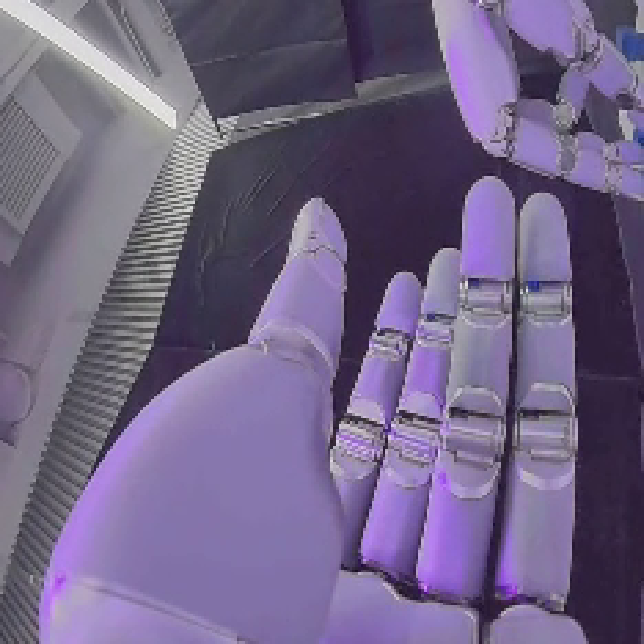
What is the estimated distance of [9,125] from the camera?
1.55m

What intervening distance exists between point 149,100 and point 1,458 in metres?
1.67

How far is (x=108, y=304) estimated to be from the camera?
1.56 metres

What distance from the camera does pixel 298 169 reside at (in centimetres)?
125.7

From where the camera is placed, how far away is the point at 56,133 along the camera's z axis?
6.030ft

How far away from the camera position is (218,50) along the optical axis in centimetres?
118.4

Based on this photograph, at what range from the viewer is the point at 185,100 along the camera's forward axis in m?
1.96

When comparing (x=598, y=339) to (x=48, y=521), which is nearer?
(x=598, y=339)

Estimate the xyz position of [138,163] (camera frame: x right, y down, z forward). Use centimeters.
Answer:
(-108.8, -78.8, 201.5)

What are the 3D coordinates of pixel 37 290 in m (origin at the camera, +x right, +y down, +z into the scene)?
(-1.578, -0.169, 1.694)

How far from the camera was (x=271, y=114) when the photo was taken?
1490mm

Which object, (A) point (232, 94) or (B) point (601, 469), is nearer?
(B) point (601, 469)

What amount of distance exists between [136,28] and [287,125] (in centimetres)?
176.5

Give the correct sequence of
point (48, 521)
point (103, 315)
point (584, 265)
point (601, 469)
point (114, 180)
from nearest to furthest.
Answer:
1. point (601, 469)
2. point (584, 265)
3. point (48, 521)
4. point (103, 315)
5. point (114, 180)

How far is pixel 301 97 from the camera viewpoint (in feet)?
4.19

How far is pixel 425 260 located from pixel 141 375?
988mm

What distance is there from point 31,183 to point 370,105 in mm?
1949

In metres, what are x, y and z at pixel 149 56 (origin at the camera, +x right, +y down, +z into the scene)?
(-1.188, -1.556, 2.257)

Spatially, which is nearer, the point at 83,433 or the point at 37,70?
the point at 83,433

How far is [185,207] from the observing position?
153.0 cm

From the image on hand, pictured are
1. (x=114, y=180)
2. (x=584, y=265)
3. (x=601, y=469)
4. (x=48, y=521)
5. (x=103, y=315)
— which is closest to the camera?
(x=601, y=469)

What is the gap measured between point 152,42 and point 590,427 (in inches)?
115.15

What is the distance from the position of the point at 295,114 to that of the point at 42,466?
1.66 m
